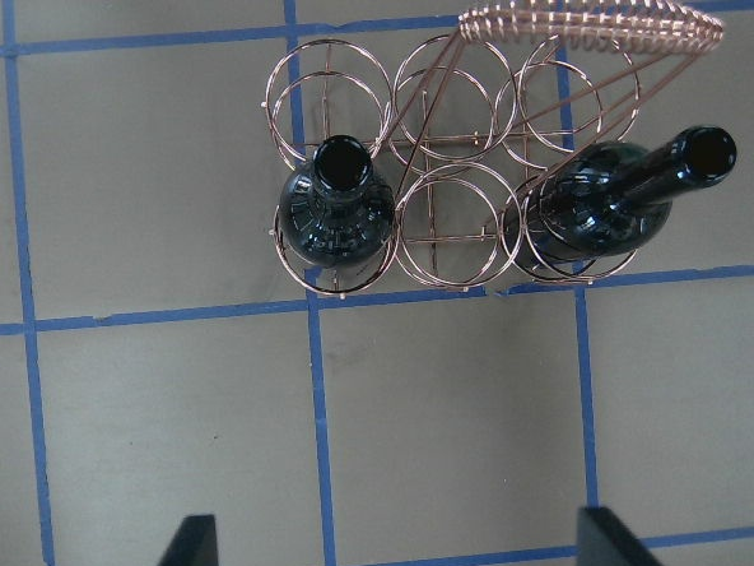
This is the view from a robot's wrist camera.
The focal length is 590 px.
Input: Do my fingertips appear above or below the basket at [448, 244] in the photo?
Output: Below.
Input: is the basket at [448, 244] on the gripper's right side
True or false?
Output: true
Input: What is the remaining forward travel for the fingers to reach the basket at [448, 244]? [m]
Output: About 0.368 m.
